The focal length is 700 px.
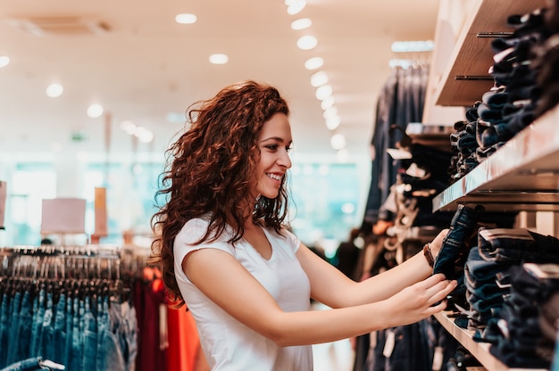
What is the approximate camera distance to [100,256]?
3.31m

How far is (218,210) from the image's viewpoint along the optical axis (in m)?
2.12

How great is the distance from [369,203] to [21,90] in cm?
613

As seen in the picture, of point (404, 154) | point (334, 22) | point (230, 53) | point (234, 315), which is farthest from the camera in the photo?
point (230, 53)

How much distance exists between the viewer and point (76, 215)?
12.0ft

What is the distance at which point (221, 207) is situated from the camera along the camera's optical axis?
2121 mm

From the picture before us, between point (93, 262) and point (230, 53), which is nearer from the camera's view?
point (93, 262)

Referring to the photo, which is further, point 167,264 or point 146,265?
point 146,265

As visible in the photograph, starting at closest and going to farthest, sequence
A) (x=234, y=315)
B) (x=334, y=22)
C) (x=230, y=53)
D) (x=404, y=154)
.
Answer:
1. (x=234, y=315)
2. (x=404, y=154)
3. (x=334, y=22)
4. (x=230, y=53)

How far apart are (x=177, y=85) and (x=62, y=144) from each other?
19.3 ft

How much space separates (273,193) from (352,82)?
6561 millimetres

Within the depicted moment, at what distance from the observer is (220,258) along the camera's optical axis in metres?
1.94

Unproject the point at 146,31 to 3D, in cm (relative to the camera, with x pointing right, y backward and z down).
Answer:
(-122, -644, -141)

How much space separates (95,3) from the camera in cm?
562

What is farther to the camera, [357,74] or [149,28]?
[357,74]

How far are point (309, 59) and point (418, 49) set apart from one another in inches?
54.5

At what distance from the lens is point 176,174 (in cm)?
222

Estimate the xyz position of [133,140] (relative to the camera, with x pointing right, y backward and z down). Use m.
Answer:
(-2.88, -13.88, -0.89)

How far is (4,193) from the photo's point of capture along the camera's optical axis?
3.24 meters

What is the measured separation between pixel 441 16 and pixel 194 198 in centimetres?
193

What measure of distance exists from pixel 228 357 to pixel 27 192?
16.5 m

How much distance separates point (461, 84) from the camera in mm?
2162

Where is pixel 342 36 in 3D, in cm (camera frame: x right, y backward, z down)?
(59, -657, -140)
